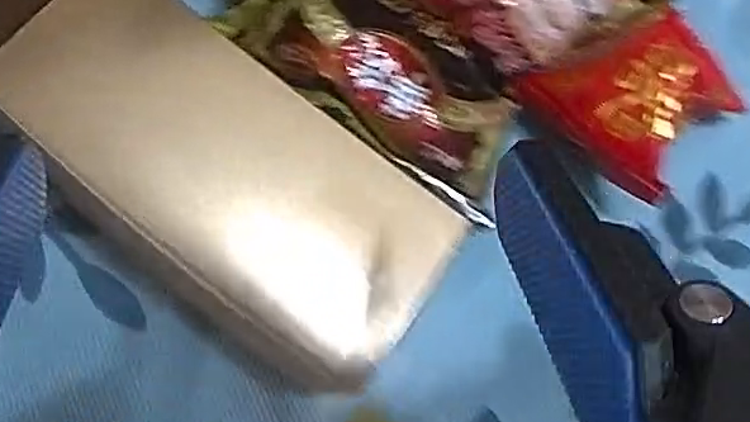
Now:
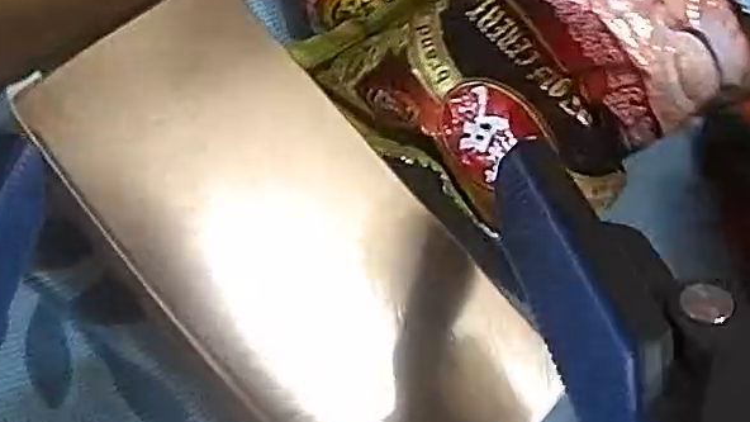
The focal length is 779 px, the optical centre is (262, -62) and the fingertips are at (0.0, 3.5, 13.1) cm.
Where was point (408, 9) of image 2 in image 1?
out of view
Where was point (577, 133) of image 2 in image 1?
[457, 67]
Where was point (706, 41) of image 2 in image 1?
out of view
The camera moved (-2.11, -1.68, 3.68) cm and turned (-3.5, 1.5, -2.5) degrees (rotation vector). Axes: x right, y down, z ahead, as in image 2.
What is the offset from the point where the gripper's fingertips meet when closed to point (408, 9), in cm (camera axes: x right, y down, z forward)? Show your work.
In image 1: out of view, so can't triangulate
Estimated depth ≈ 14.8 cm
Right of the camera = (x - centre x) × depth / focal length = (408 - 262) × 14.8 / 779 = 2.8 cm
Down from the camera = (y - centre y) × depth / focal length = (9 - (-62)) × 14.8 / 779 = 1.3 cm
Offset = (right, down, depth) - fingertips = (2.8, 1.3, 14.8) - (0.0, 3.5, 13.1) = (2.8, -2.2, 1.7) cm
Between the fingers? no
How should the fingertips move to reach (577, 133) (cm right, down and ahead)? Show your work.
In image 1: (457, 67)
Lens distortion: too large to triangulate
Estimated depth ≈ 13.8 cm
Right of the camera ≈ 6.1 cm
Down from the camera ≈ 3.8 cm
Offset = (right, down, depth) - fingertips = (6.1, 3.8, 13.8) - (0.0, 3.5, 13.1) = (6.1, 0.3, 0.7) cm
Between the fingers? no
